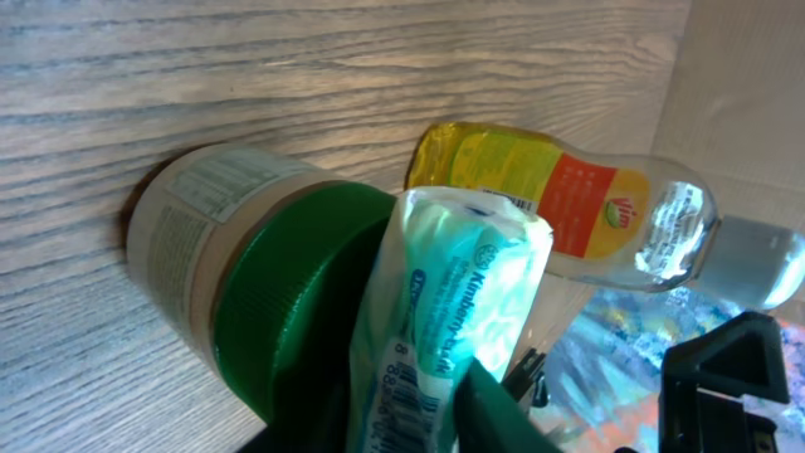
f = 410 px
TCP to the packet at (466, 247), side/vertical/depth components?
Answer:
Right 1.2 centimetres, up 3.7 centimetres and back 0.6 centimetres
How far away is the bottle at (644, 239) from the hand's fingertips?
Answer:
11.7 centimetres
